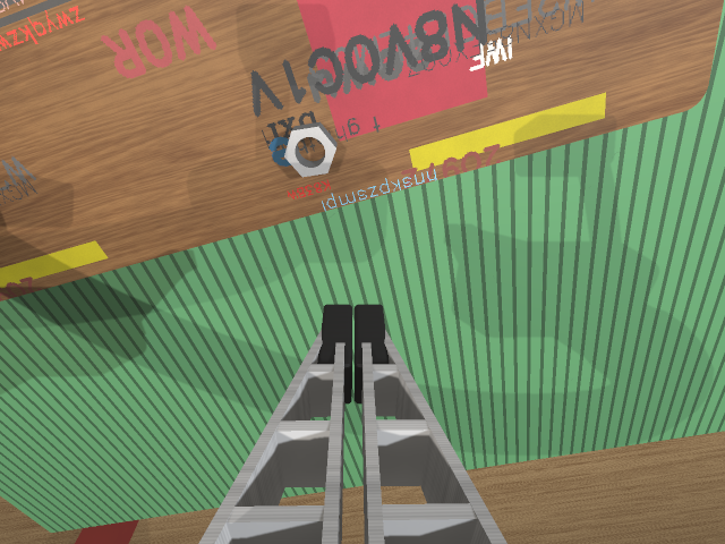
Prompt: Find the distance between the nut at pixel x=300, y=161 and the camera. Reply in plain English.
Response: Its depth is about 215 mm.

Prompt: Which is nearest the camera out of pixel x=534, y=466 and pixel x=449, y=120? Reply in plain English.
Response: Pretty sure it's pixel x=449, y=120.

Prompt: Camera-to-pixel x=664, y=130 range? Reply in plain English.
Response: About 221 mm from the camera.

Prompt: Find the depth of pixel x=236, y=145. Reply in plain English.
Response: It's 220 mm away.

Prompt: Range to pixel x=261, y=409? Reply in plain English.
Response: 341 mm.

